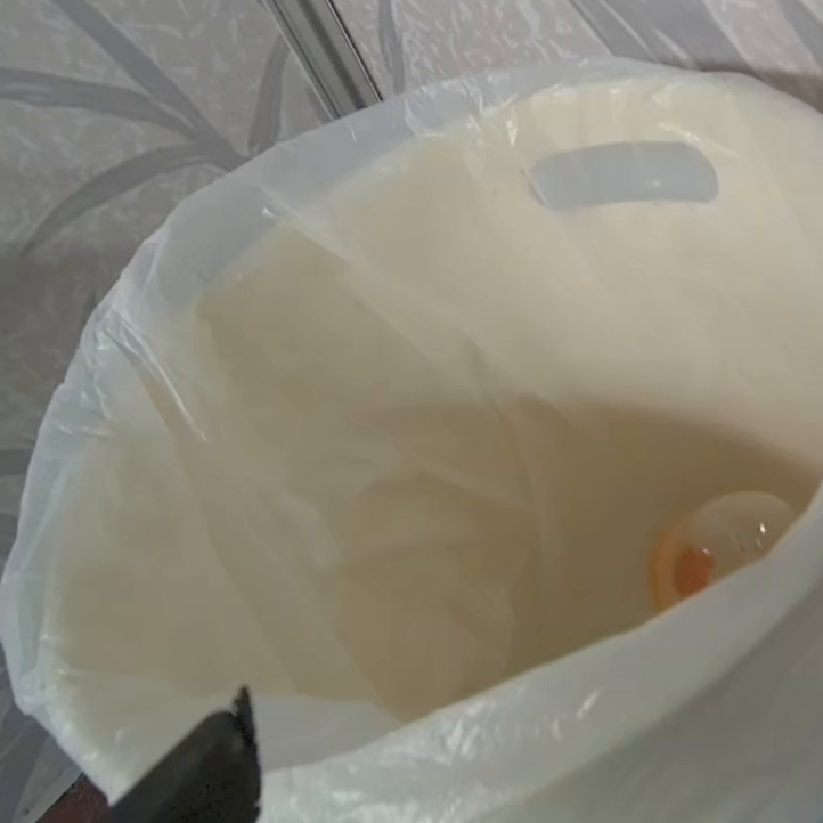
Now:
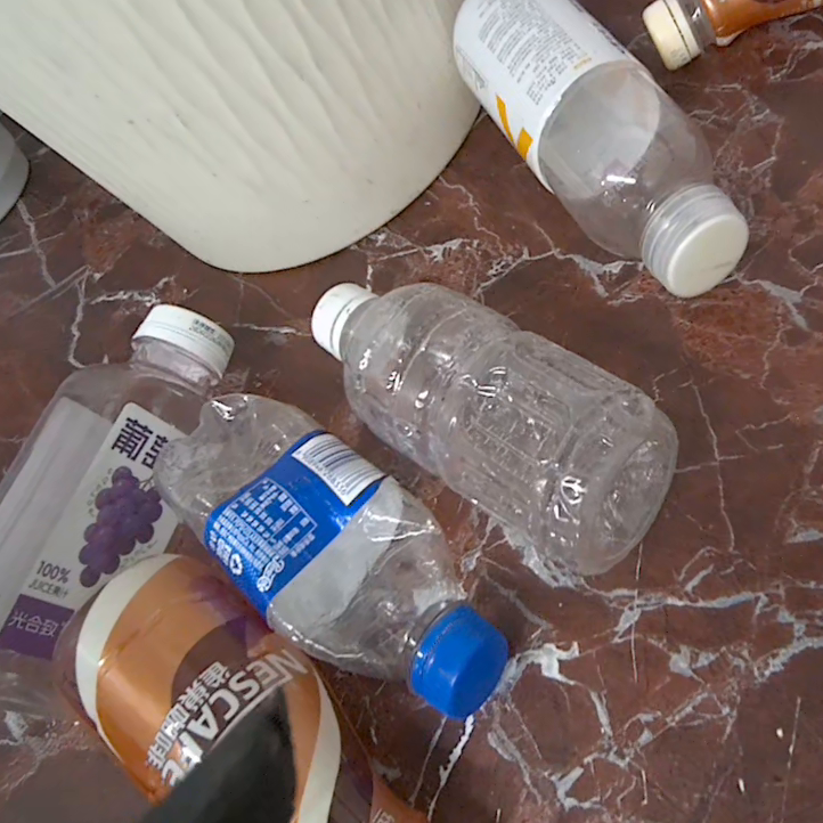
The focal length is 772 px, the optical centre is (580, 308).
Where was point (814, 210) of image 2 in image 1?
out of view
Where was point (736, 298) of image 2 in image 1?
out of view
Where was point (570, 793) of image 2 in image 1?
out of view
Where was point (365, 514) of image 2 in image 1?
out of view
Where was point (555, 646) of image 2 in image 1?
out of view
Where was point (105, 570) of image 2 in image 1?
out of view
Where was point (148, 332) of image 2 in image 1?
out of view
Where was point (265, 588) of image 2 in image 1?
out of view
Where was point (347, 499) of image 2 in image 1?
out of view
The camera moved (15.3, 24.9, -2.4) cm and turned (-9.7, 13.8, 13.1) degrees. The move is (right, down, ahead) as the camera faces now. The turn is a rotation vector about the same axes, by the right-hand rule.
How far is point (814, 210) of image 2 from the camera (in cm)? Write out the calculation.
Same point in image 1: out of view, so can't triangulate
Estimated depth ≈ 33.4 cm
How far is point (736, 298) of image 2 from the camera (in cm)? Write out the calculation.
Same point in image 1: out of view, so can't triangulate
Estimated depth ≈ 32.5 cm
